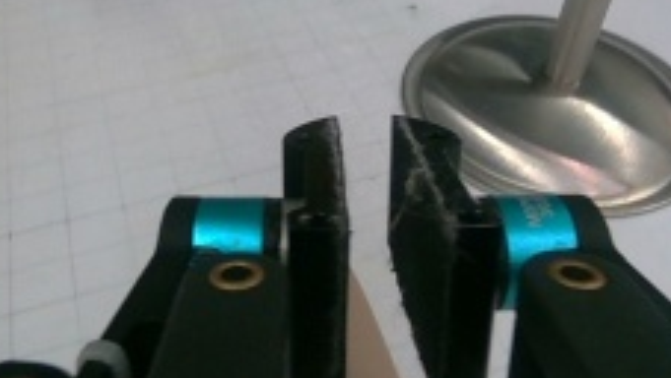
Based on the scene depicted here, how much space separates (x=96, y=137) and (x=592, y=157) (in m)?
0.227

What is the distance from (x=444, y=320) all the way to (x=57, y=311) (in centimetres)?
19.9

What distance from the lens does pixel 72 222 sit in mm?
266

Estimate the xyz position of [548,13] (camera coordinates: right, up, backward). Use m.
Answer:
(0.124, 0.103, -0.378)

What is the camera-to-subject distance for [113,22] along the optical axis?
1.194 feet

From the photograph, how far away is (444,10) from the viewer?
0.379 m

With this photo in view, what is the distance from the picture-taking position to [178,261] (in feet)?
0.259

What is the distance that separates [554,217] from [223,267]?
42 millimetres

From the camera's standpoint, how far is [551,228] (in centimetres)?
8.1

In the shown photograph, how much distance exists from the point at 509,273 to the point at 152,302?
4.2 cm

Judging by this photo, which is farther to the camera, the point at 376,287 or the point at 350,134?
the point at 350,134

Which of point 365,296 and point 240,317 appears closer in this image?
point 240,317

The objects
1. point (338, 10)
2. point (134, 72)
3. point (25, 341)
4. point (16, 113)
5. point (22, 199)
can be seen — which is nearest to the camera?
point (25, 341)

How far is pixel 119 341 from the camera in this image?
6.8cm

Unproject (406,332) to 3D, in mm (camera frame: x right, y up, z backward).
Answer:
(25, -51, -237)

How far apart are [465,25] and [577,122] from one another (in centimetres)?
9.6

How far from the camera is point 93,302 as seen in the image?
0.242 meters

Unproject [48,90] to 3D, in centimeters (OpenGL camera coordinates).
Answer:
(-14.9, 5.1, -32.3)

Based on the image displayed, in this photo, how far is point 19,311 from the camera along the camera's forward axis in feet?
0.782

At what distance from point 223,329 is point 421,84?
0.916ft

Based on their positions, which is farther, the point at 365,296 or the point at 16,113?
the point at 16,113

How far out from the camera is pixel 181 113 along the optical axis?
311 millimetres

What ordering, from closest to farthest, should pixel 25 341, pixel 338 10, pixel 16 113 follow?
pixel 25 341, pixel 16 113, pixel 338 10
